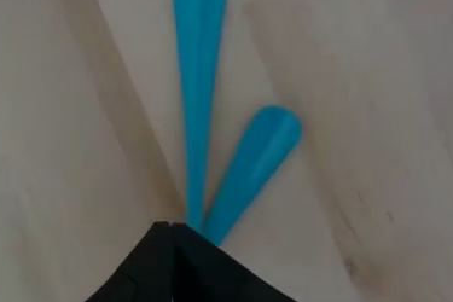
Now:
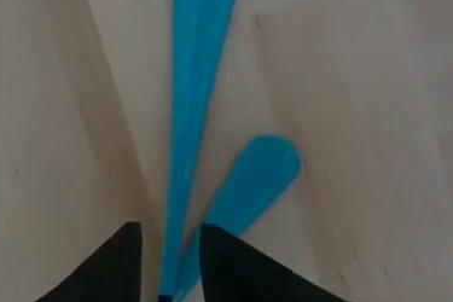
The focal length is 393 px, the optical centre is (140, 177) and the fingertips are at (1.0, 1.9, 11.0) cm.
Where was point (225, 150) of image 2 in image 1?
[233, 124]
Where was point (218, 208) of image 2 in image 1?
[232, 175]
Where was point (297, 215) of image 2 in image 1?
[304, 173]
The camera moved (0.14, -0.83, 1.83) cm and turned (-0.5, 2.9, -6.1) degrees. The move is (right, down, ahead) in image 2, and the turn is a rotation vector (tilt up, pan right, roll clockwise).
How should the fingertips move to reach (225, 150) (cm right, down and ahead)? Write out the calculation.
Same point in image 1: (233, 124)
Lens distortion: small
With the camera's turn undone = (233, 124) rotated by (0.5, -2.9, 6.1) degrees = (218, 130)
Shift in y = 130 - 150 = -20 px
Pixels from centre = 130 - 177 = -47 px
Depth = (focal length * move down - pixels from centre * move ahead) / shift = (393 * (-0.83) - (-47) * 1.83) / (-20) = (-326.19 - (-86.01)) / (-20) = -240.18 / (-20) = 12.0 cm
Right of the camera = (x - centre x) * depth / focal length = (225 - 140) * 12.0 / 393 = 2.6 cm
Down from the camera = (y - centre y) * depth / focal length = (150 - 177) * 12.0 / 393 = -0.8 cm
From the fingertips = (right, down, depth) - fingertips = (2.6, -0.8, 12.0) - (1.0, 1.9, 11.0) = (1.6, -2.7, 1.0) cm
Between the fingers? no
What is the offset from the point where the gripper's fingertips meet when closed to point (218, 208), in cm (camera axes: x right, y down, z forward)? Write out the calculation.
Same point in image 1: (232, 175)
Lens distortion: small
With the camera's turn undone = (232, 175) rotated by (0.5, -2.9, 6.1) degrees = (211, 180)
Shift in y = 180 - 208 = -28 px
Pixels from centre = 180 - 177 = 3 px
Depth = (focal length * move down - pixels from centre * move ahead) / shift = (393 * (-0.83) - 3 * 1.83) / (-28) = (-326.19 - 5.49) / (-28) = -331.68 / (-28) = 11.8 cm
Right of the camera = (x - centre x) * depth / focal length = (218 - 140) * 11.8 / 393 = 2.3 cm
Down from the camera = (y - centre y) * depth / focal length = (208 - 177) * 11.8 / 393 = 0.9 cm
From the fingertips = (right, down, depth) - fingertips = (2.3, 0.9, 11.8) - (1.0, 1.9, 11.0) = (1.3, -1.0, 0.8) cm
Between the fingers? maybe
